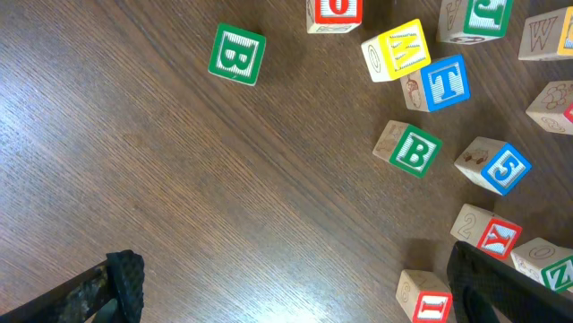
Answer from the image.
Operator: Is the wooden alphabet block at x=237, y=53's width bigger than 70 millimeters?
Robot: No.
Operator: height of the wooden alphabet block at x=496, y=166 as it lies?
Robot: 31 millimeters.
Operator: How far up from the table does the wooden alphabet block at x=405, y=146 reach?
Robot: 30 millimeters.
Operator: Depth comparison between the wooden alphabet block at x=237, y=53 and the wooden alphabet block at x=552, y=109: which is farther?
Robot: The wooden alphabet block at x=552, y=109.
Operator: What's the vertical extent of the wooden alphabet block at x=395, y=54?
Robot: 31 millimeters.
